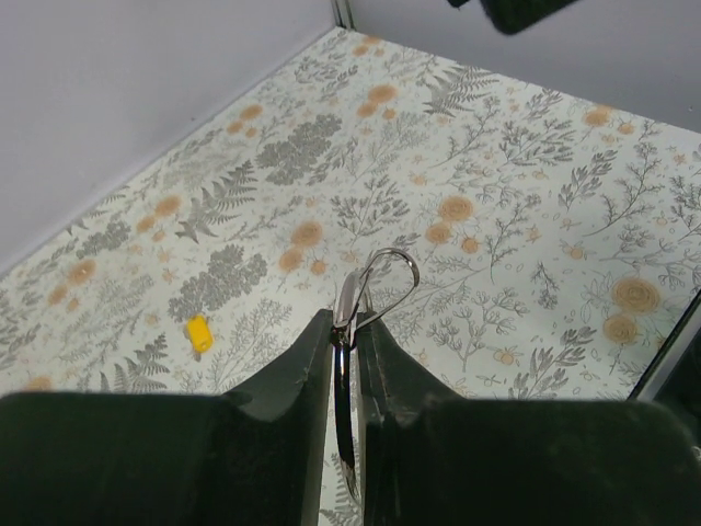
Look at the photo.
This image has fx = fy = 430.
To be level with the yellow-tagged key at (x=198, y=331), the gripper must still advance 17 centimetres.
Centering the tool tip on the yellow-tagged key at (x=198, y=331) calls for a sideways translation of 17 centimetres to the left.
